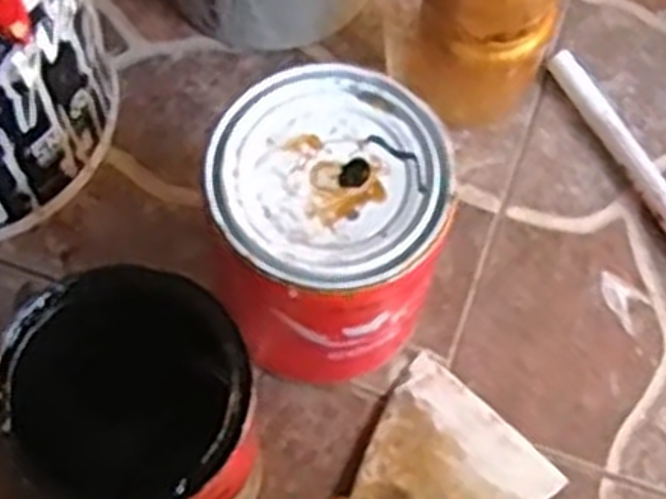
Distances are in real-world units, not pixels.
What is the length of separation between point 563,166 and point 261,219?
0.227 m

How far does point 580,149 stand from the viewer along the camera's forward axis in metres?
0.616

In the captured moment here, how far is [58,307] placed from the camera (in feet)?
1.366

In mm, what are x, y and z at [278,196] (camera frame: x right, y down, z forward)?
(-23, -22, 457)

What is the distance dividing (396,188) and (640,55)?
25.6 cm

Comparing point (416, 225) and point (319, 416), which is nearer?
point (416, 225)

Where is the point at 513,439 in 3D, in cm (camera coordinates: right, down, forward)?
(9.0, 9.5, 54.3)

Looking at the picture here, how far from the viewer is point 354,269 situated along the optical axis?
0.442 metres

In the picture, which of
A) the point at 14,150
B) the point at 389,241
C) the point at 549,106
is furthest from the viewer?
the point at 549,106

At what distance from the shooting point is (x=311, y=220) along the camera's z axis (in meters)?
0.454

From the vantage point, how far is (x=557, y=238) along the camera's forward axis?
0.592 meters

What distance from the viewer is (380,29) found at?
25.50 inches

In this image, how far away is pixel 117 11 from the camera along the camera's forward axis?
25.06 inches

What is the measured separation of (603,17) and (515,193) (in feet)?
0.439

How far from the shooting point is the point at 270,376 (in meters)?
0.551

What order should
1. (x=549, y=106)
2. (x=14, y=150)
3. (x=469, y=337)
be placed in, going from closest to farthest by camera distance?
(x=14, y=150) < (x=469, y=337) < (x=549, y=106)

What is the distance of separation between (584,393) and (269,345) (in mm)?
163

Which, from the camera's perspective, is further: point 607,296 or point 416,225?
point 607,296

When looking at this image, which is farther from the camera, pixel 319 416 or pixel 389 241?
pixel 319 416

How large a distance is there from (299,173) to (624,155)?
21.9 centimetres

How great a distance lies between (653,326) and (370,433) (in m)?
0.160

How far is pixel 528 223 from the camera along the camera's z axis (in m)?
0.596

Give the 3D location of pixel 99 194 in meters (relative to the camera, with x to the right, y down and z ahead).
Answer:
(-0.127, -0.030, 0.590)
